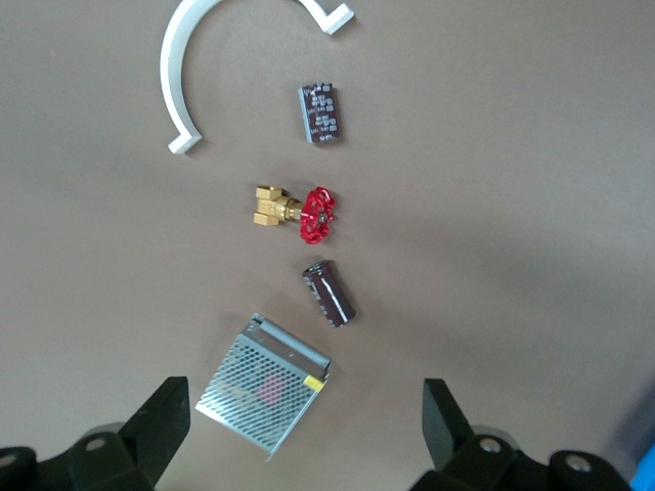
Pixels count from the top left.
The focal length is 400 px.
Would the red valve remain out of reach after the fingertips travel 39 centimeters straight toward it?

no

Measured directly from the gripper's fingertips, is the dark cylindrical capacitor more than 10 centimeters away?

yes

